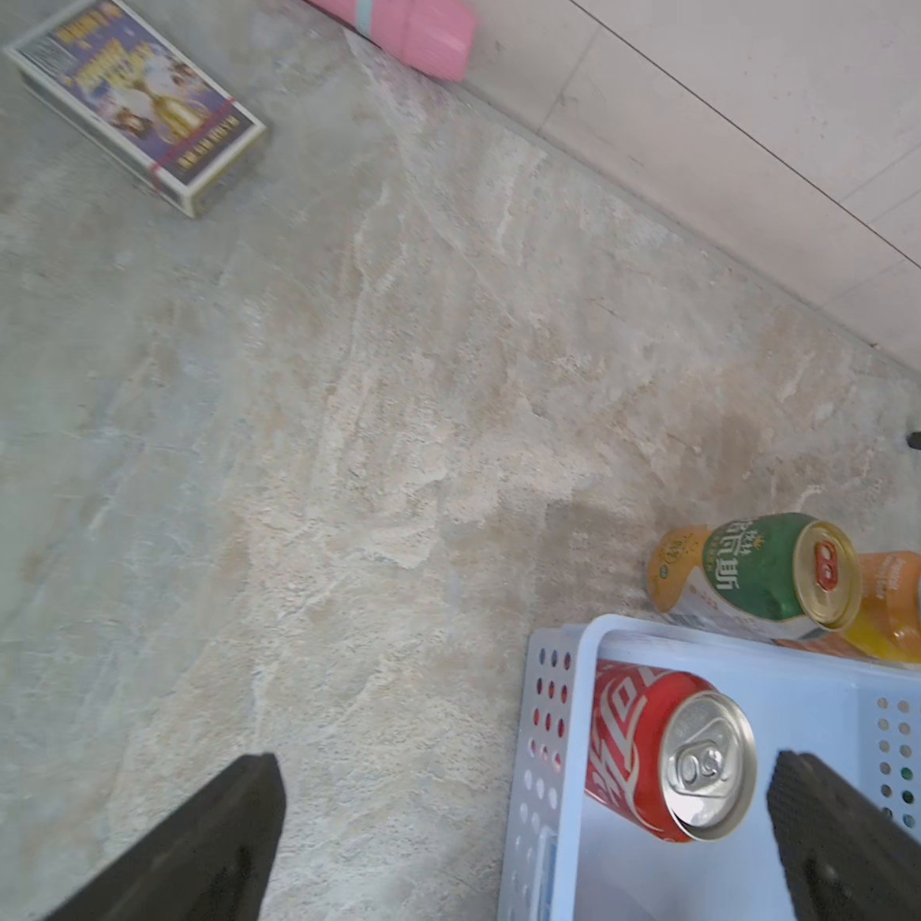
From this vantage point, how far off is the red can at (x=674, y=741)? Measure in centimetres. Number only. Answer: 21.4
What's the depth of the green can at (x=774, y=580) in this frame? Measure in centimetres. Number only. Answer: 27.2
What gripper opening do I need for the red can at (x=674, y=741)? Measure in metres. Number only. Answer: 0.071
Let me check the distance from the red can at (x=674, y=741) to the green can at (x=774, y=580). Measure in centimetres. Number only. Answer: 10.2
